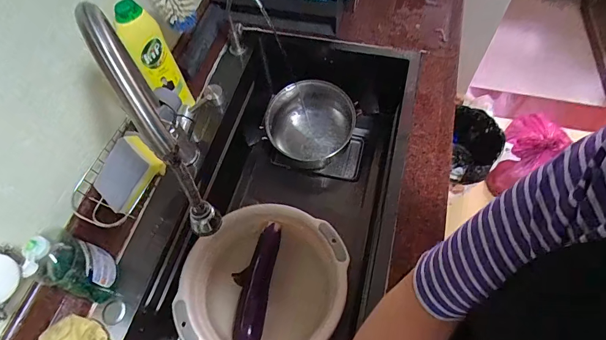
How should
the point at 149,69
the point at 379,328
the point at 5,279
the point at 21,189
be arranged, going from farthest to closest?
the point at 149,69 → the point at 21,189 → the point at 5,279 → the point at 379,328

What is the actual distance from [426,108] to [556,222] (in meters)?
0.515

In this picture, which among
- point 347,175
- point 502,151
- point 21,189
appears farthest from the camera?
point 502,151

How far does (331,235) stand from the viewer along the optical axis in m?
0.715

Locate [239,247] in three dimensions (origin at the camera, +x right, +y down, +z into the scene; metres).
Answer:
(-0.133, 0.161, 0.770)

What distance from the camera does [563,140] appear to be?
4.006 feet

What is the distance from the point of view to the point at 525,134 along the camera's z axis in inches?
48.85

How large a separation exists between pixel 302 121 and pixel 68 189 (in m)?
0.525

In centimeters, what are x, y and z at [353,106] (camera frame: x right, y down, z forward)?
(11.9, -15.0, 87.1)

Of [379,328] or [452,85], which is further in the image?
[452,85]

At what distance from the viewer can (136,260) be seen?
77.4 centimetres

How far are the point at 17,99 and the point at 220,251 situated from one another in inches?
16.85

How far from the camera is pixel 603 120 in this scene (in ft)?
4.547

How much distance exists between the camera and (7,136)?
1.623 ft

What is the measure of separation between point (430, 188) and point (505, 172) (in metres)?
0.681

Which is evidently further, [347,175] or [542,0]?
[542,0]

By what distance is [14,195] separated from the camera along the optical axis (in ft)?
1.666

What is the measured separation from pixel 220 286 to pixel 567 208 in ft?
2.169

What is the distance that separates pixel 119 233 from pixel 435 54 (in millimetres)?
706

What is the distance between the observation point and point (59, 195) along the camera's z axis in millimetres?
571

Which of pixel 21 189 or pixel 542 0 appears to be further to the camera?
pixel 542 0

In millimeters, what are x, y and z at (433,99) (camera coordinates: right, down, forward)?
(252, -136, 718)

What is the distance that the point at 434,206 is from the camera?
25.00 inches
